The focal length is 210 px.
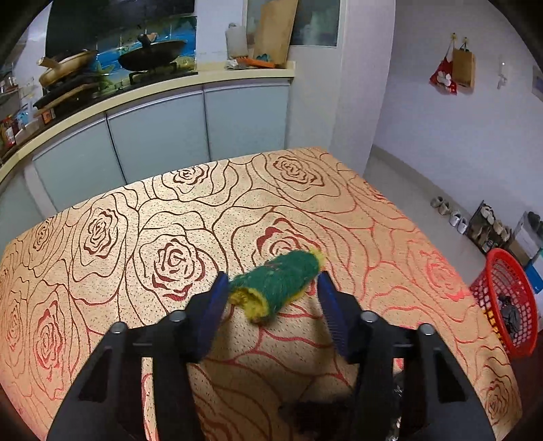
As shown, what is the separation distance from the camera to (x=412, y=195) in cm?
146.0

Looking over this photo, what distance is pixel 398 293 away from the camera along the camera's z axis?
15.0 centimetres

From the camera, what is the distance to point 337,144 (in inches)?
29.95

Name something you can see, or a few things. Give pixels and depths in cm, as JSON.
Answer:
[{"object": "green-and-yellow sponge", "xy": [277, 289], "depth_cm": 11.3}, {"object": "table", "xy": [135, 210], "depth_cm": 20.8}]

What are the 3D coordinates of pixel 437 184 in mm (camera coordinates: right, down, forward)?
(1555, -381, 1467)

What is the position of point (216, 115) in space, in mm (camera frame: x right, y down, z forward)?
(-209, -420, 701)

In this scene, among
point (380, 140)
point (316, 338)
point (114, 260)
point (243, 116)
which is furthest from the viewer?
point (380, 140)

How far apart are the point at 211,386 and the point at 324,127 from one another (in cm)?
82.6

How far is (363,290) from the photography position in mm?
154

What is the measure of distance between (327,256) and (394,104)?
2134mm

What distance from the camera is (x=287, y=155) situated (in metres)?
0.303

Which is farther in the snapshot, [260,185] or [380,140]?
[380,140]

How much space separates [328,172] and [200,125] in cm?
61.9

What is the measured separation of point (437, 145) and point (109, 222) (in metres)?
2.138

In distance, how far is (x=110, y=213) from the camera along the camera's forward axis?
0.662 feet

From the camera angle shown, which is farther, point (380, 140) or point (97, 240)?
point (380, 140)

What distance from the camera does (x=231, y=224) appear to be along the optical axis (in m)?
0.199

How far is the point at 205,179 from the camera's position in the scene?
251 mm
